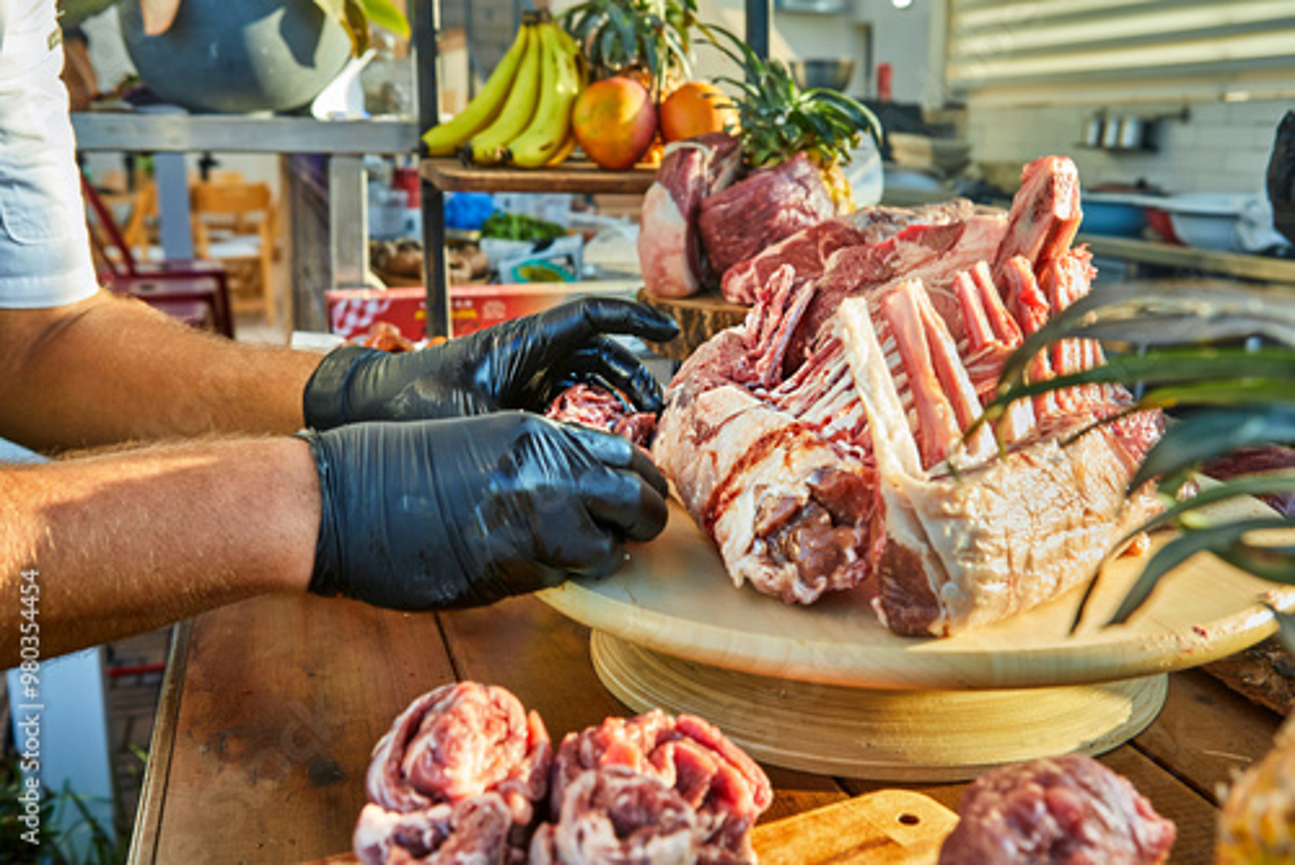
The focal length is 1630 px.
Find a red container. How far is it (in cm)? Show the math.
Location: (462, 306)
Opposite edges: (330, 314), (633, 291)
Apparent size = √((633 - 330)² + (314 - 291)²) = 304 px
Physical size ≈ 27.9 cm
Depth = focal length × physical size / apparent size = 1630 × 27.9 / 304 = 149.6 cm
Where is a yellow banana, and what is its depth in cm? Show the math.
Location: (550, 102)
Opposite edges: (534, 167), (565, 32)
Apparent size = √((565 - 534)² + (167 - 32)²) = 139 px
Physical size ≈ 12.9 cm
Depth = focal length × physical size / apparent size = 1630 × 12.9 / 139 = 151.3 cm
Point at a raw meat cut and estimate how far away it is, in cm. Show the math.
Location: (902, 413)
Opposite edges: (674, 485), (1099, 361)
Apparent size = √((1099 - 674)² + (485 - 361)²) = 443 px
Physical size ≈ 22.7 cm
Depth = focal length × physical size / apparent size = 1630 × 22.7 / 443 = 83.5 cm
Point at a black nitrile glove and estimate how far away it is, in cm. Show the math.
Location: (493, 369)
Opposite edges: (304, 400), (677, 332)
Apparent size = √((677 - 304)² + (400 - 332)²) = 379 px
Physical size ≈ 22.9 cm
Depth = focal length × physical size / apparent size = 1630 × 22.9 / 379 = 98.5 cm
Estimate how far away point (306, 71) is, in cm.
145.8
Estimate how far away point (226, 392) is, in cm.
106.0
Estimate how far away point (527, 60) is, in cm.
162.3
